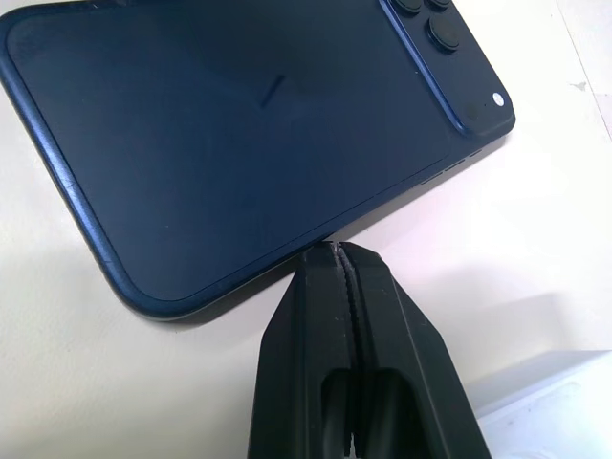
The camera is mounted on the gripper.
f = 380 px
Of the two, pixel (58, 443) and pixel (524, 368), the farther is pixel (524, 368).
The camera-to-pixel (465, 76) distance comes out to 14 centimeters.
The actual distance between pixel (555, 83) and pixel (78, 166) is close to 20 centimeters.
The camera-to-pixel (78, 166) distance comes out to 8 centimeters.
